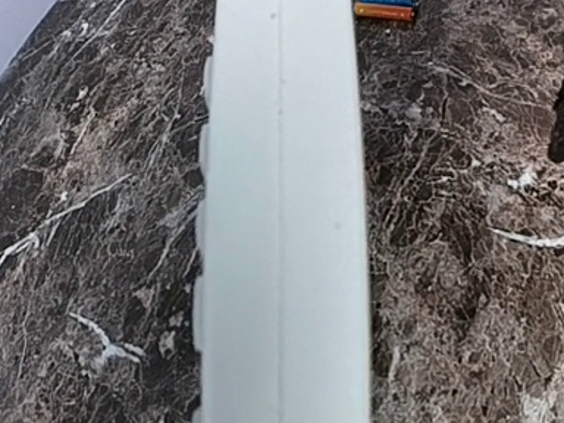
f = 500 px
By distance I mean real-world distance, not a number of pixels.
How far is the point at (88, 6) from the point at (453, 279)?
Answer:
Looks like 470 millimeters.
I'd like the distance from the camera to the point at (175, 2).
Answer:
Roughly 439 millimeters from the viewpoint.
What's the z-distance of the point at (88, 6) from the camera?
Answer:
Maybe 498 millimeters.
How far is the point at (207, 28) located from the point at (175, 2)?
Answer:
About 67 millimeters apart.
